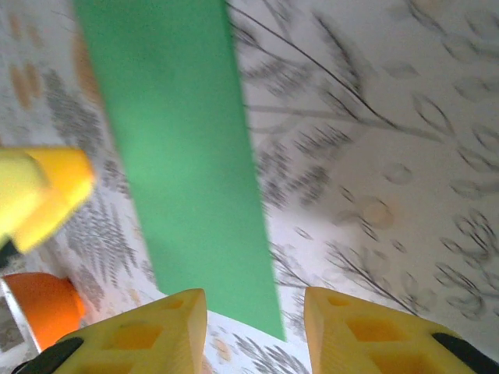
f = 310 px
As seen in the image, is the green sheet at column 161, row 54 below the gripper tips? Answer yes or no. no
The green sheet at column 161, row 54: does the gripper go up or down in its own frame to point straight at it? up
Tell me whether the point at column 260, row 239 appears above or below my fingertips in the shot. above
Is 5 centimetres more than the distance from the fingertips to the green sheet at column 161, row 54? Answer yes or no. no
